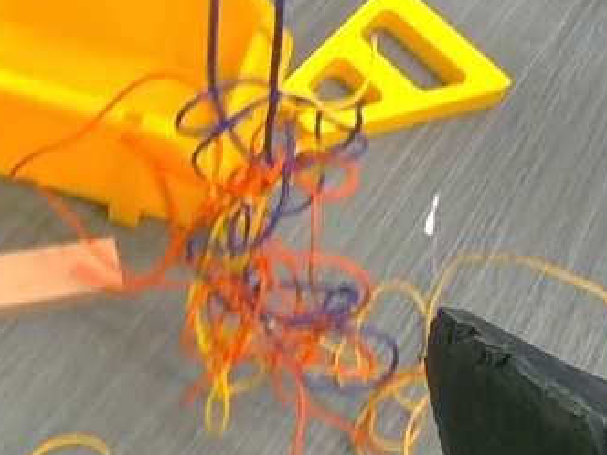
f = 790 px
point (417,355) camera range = 37cm
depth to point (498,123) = 46cm
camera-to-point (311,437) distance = 33cm
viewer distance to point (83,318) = 34cm
